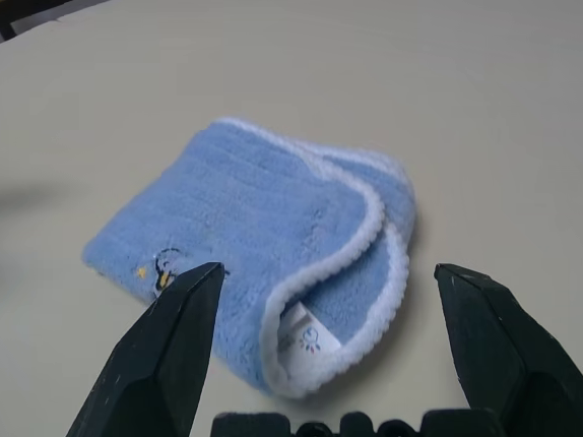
Between the white tag seen at (306,339) and the towel seen at (306,223), what's closest to the camera? white tag
I need the width of the white tag seen at (306,339). Report lengths in millimeters. Digits only. 22
For the log: distance between the towel seen at (306,223) and the white tag seen at (306,339), in millimeters? Digits only. 58
